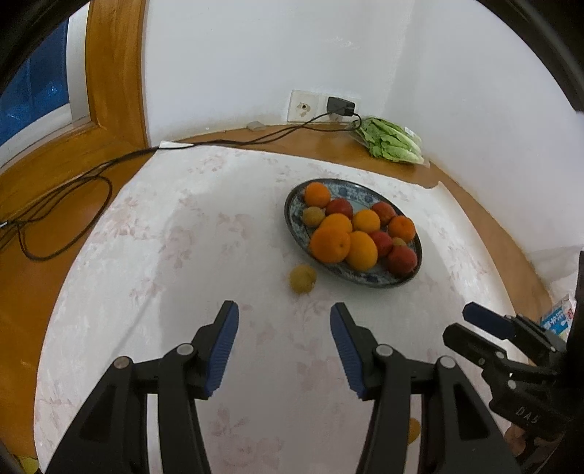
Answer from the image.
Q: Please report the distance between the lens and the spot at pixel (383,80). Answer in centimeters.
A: 53.6
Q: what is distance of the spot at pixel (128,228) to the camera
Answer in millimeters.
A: 208
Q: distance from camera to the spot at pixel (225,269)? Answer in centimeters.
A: 19.9
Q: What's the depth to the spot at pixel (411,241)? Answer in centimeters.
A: 24.0
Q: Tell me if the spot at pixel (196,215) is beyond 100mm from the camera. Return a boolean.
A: true
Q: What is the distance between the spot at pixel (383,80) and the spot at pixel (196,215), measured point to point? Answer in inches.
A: 29.5
